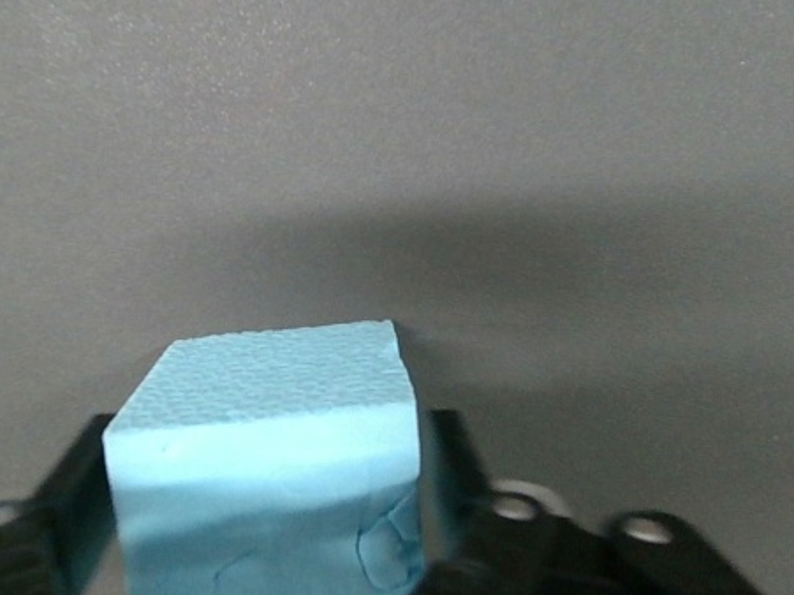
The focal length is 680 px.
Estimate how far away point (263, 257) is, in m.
0.18
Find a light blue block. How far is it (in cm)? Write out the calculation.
Pixel: (264, 449)
Edge pixels: (111, 482), (417, 472)
Size in the image = sqrt((417 - 111)^2 + (482 - 472)^2) = 306 px
Actual size ≈ 5.4 cm
Depth = focal length * actual size / size in the image = 680 * 5.4 / 306 = 12.0 cm
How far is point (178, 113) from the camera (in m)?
0.17
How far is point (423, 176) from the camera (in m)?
0.17
